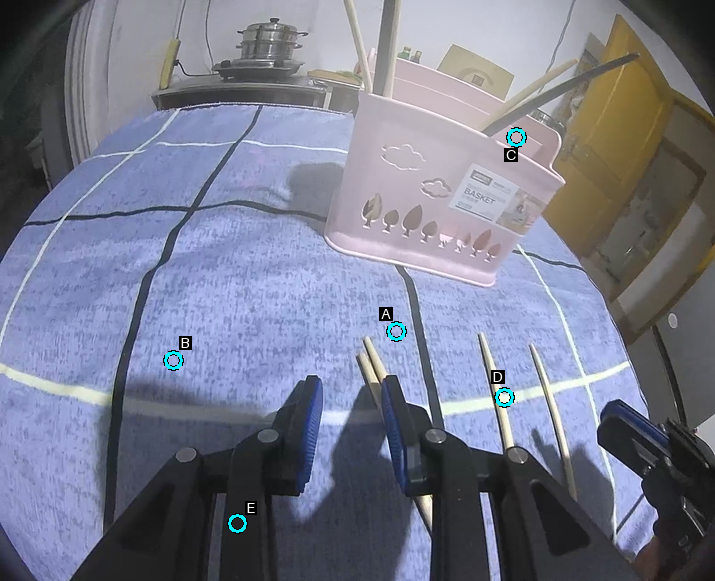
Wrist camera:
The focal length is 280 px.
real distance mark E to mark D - 15.8 centimetres
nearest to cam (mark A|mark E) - mark E
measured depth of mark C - 14.6 centimetres
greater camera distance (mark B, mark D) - mark D
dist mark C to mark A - 17.1 centimetres
